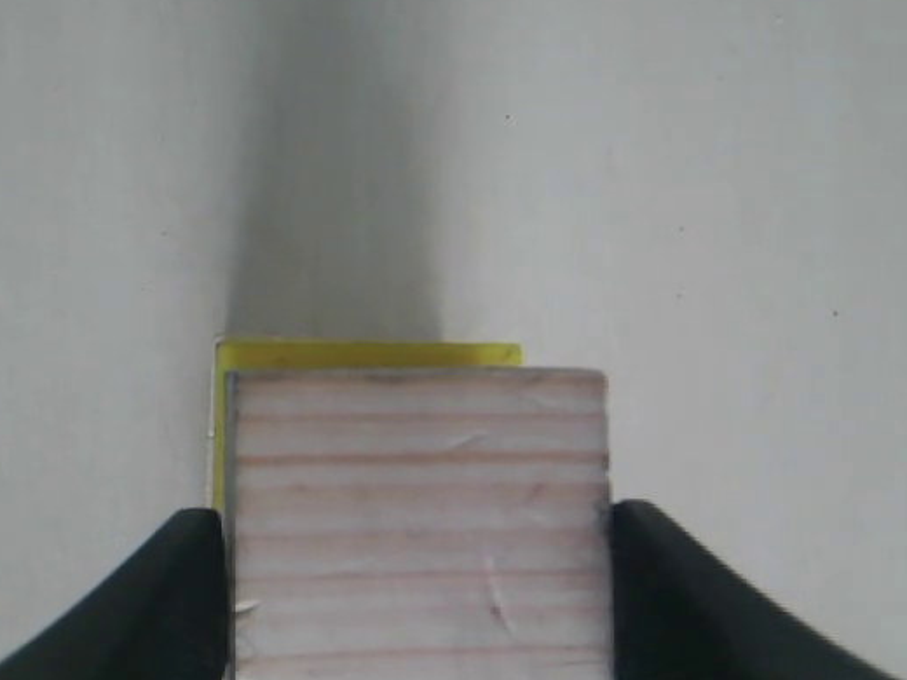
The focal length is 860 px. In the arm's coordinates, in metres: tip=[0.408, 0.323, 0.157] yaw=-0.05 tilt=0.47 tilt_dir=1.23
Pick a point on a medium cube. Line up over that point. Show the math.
Medium cube: pixel (421, 548)
Spot straight below the gripper: (414, 570)
Gap right in the image ≈ -0.001 m
Gap up in the image ≈ 0.005 m
Image right, in the arm's axes = (cos(yaw), sin(yaw)) = (cos(-0.05), sin(-0.05)) = (0.999, -0.050)
Image up, in the arm's axes = (-sin(yaw), cos(yaw)) = (0.050, 0.999)
Move = gap right · image right + gap up · image up = -0.001 · (0.999, -0.050) + 0.005 · (0.050, 0.999) = (-0.001, 0.005) m
Goal = tip + move = (0.408, 0.323) + (-0.001, 0.005) = (0.407, 0.328) m
Distance to move = √((-0.001)² + 0.005²) = 0.005 m
Lined up before the move (within 0.02 m)? 0.005 < 0.02, so yes
